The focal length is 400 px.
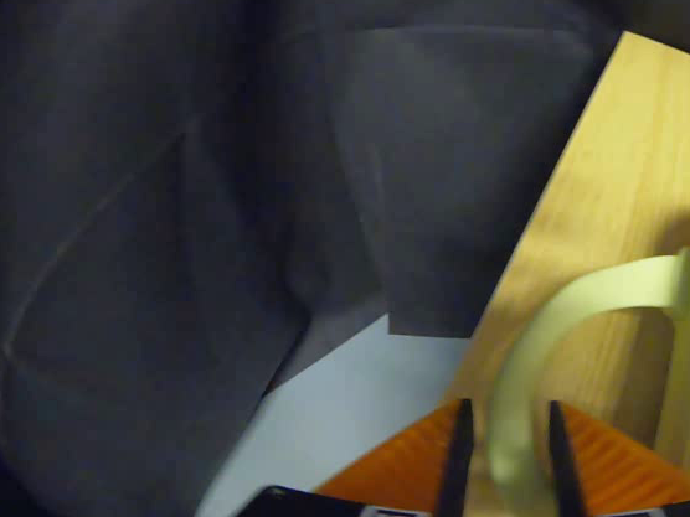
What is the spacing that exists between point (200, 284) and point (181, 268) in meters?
0.043

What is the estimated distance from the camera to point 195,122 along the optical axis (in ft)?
1.175

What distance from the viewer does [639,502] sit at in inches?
2.19

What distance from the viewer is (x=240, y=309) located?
55.6cm

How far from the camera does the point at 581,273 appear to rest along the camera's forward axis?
17.0cm

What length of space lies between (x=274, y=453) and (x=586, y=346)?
798mm

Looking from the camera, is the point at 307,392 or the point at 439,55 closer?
the point at 439,55

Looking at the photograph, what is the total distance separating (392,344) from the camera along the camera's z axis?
2.688 feet

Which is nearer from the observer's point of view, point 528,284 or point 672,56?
point 528,284

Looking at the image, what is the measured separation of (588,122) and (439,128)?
28.4 centimetres

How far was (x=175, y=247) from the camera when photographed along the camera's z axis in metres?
0.415

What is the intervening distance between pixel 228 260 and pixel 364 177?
0.247 meters

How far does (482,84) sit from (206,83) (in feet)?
1.113

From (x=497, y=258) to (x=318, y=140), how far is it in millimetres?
384

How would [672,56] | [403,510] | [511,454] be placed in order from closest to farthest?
[403,510], [511,454], [672,56]

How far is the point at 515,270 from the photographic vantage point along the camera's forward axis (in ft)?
0.594

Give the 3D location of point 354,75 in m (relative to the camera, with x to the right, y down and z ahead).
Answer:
(-0.008, -0.261, 0.460)

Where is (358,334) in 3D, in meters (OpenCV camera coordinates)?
(0.021, 0.184, 0.848)

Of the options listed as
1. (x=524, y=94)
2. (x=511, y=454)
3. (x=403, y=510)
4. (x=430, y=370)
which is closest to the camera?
(x=403, y=510)

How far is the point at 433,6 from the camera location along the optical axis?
14.81 inches

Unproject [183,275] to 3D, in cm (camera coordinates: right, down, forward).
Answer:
(-19.7, 2.5, 43.9)

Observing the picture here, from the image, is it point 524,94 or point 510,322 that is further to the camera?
point 524,94

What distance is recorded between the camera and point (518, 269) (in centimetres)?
18.1
